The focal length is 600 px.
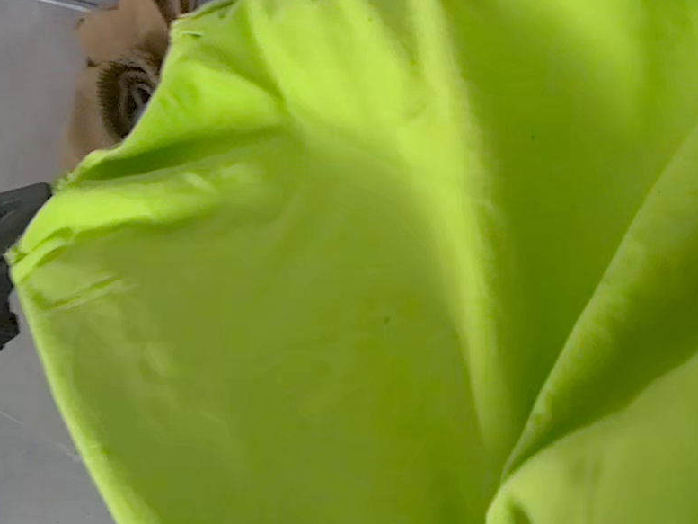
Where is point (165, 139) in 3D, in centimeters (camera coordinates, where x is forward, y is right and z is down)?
(36.3, -9.3, -6.3)

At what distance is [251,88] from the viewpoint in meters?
0.336

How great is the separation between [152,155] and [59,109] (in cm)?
54.0

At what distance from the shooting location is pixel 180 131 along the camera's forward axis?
359 mm

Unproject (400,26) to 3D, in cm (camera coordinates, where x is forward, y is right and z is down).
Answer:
(26.0, 2.3, -9.5)

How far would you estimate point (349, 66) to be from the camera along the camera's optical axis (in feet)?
0.943

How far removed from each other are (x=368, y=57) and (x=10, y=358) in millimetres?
657

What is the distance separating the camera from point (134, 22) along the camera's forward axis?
1.940 feet

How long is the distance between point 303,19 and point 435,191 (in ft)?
0.377

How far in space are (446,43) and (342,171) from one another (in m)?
0.085

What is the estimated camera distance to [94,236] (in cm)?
34.3

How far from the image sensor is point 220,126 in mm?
348

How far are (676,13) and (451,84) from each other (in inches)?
3.43

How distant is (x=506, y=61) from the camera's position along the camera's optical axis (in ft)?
0.730

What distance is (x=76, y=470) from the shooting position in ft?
2.676

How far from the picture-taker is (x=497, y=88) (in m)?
0.222

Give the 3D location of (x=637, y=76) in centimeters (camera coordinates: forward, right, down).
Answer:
(18.8, 9.8, -6.0)
